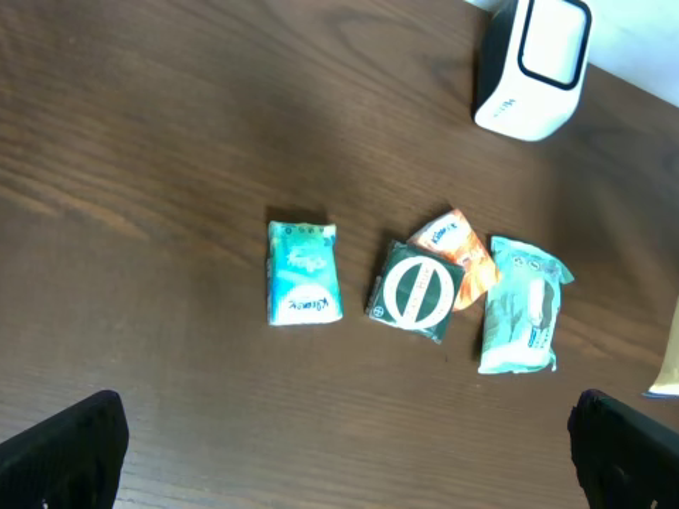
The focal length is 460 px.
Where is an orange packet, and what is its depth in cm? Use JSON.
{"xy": [446, 238], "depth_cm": 38.9}
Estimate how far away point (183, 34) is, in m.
0.376
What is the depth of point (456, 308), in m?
0.387
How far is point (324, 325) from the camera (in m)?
0.364
